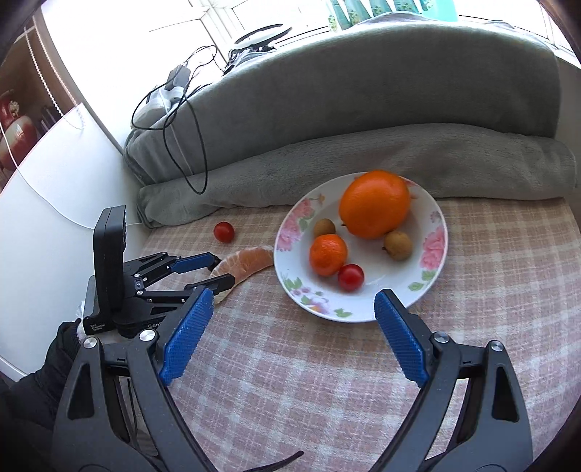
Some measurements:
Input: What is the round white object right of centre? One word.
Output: Plate
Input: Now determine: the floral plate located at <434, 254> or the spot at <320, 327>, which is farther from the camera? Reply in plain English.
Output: The spot at <320, 327> sits farther back.
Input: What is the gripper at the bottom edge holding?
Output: nothing
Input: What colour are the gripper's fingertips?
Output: The gripper's fingertips are blue.
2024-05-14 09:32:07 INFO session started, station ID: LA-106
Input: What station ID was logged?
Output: The logged station ID was LA-106.
